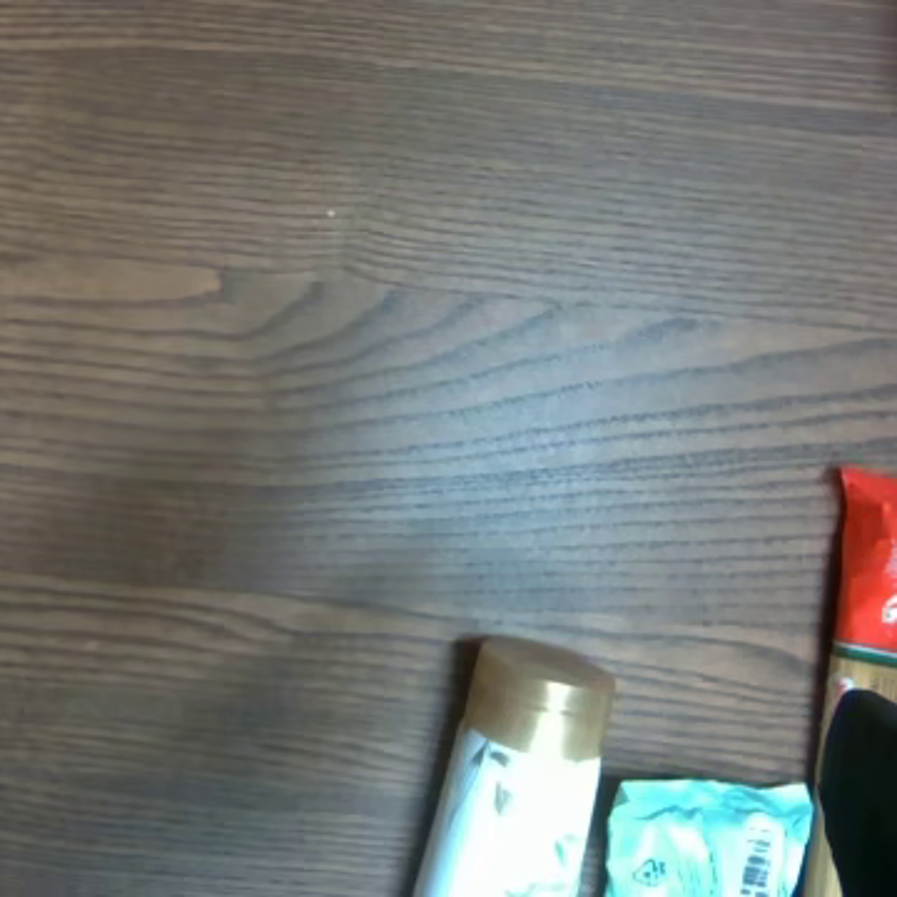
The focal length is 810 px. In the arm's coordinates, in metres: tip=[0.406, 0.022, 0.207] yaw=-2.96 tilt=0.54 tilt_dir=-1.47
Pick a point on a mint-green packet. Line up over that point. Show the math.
Mint-green packet: at (708, 835)
Where the gripper would land: (358, 586)
Error right in the image ≈ 0.124 m
Error up in the image ≈ -0.085 m
Image right, in the arm's axes = (cos(yaw), sin(yaw)) = (cos(-2.96), sin(-2.96)) = (-0.984, -0.181)
Image up, in the arm's axes = (-sin(yaw), cos(yaw)) = (0.181, -0.984)
Move = error right × image right + error up × image up = 0.124 × (-0.984, -0.181) + (-0.085) × (0.181, -0.984) = (-0.137, 0.061) m
New position = tip + move = (0.406, 0.022) + (-0.137, 0.061) = (0.269, 0.083) m
Distance to move = √((-0.137)² + 0.061²) = 0.150 m
Already lined up (within 0.02 m)? 0.150 ≥ 0.02, so no
